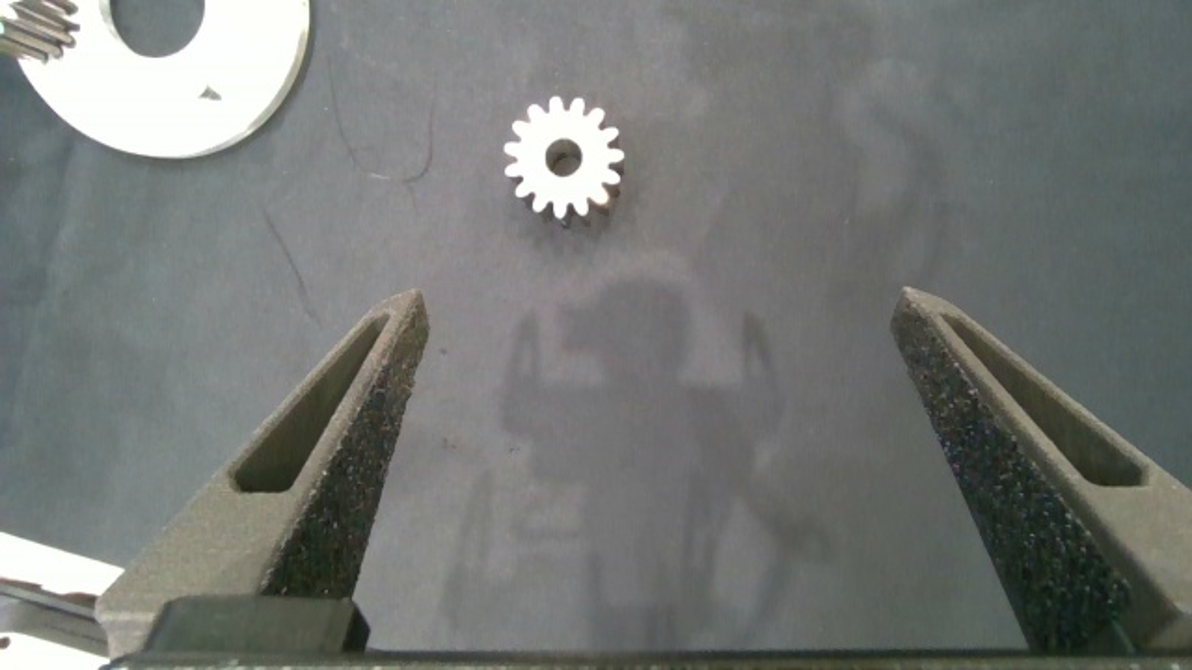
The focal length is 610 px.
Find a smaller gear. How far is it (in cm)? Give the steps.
Pixel: (565, 151)
Edges: (564, 103), (564, 222)
Size in pixels = 222 − 103 = 119 px
True size ≈ 4.8 cm
Depth = focal length × true size ÷ size in pixels = 610 × 4.8 ÷ 119 = 24.6 cm
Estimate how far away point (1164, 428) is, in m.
0.28
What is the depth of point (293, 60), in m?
0.28
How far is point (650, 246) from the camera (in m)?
0.28
